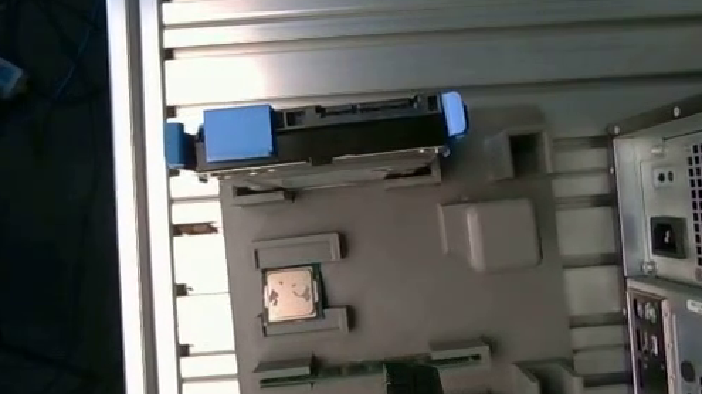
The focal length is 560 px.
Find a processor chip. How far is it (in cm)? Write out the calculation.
Position in the image: (292, 288)
Edge pixels: (263, 297), (318, 291)
Apparent size = sqrt((318 - 263)^2 + (297 - 291)^2) = 55 px
Real size: about 3.5 cm
Distance = focal length * real size / apparent size = 560 * 3.5 / 55 = 35.6 cm
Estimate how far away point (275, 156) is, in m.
0.22
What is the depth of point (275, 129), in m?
0.22
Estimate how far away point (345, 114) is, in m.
0.22
